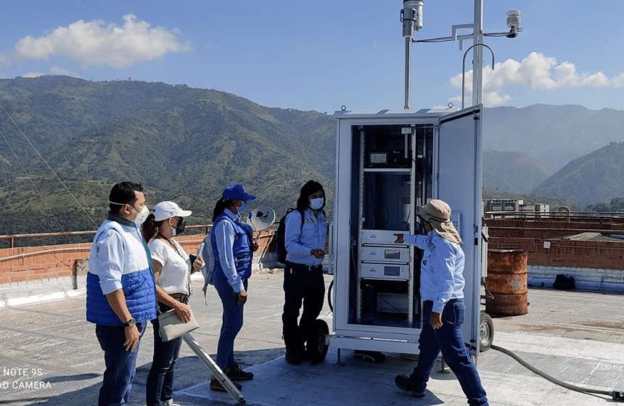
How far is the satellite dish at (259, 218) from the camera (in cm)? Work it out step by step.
Opposite edges: (246, 218), (275, 218)
True span ~ 28.9 cm
Span in the image = 275 - 246 = 29 px
Focal length ~ 640 px
Distance = focal length * true span / span in the image = 640 * 28.9 / 29 = 637.8 cm
